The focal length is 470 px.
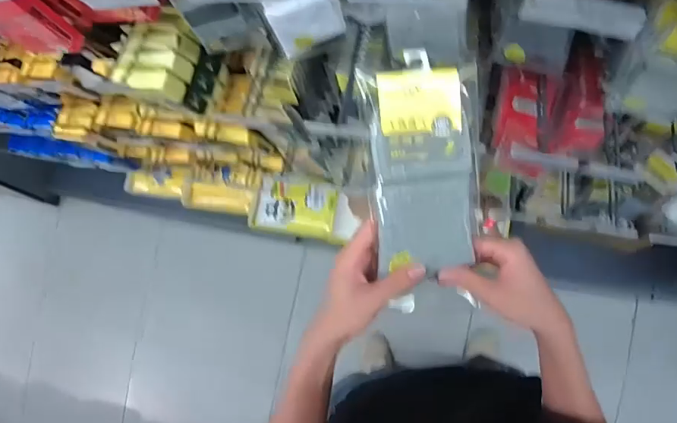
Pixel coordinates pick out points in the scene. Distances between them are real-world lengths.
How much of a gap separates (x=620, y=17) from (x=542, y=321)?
0.288m

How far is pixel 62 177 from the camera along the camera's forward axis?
6.056ft

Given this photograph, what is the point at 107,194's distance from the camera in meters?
1.798

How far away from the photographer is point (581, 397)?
0.403 m

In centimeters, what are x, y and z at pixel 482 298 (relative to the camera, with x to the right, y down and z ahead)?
(13.8, 8.3, 42.5)

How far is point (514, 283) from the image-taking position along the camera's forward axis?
419 millimetres

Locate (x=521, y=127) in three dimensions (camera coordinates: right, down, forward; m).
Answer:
(0.333, -0.152, 0.791)

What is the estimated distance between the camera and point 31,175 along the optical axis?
6.164ft

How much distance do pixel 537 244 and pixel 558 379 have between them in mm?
1243

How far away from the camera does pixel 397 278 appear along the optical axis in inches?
16.97

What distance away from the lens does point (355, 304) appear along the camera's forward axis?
0.433 m

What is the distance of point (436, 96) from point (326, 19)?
10.68 inches

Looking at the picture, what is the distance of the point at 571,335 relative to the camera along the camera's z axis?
0.411 m

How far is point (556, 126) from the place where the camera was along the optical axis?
0.747 metres

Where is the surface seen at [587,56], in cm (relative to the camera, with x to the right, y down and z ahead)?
(42.5, -26.1, 67.9)
